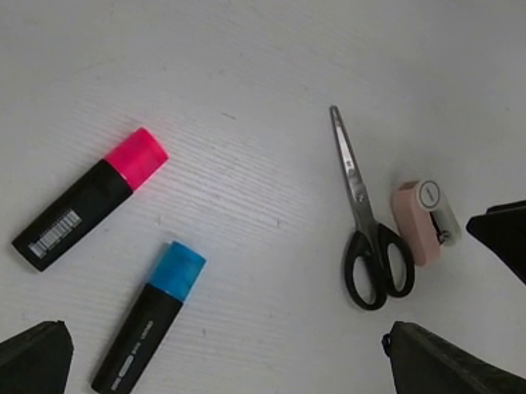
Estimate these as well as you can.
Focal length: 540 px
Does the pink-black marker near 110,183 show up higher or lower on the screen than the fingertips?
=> higher
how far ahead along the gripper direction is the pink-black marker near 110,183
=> approximately 16.0 centimetres
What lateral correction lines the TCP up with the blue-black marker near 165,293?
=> left 4.6 centimetres
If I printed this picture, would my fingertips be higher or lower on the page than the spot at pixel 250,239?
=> lower
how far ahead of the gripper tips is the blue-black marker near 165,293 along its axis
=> approximately 11.9 centimetres
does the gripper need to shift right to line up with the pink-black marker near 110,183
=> no
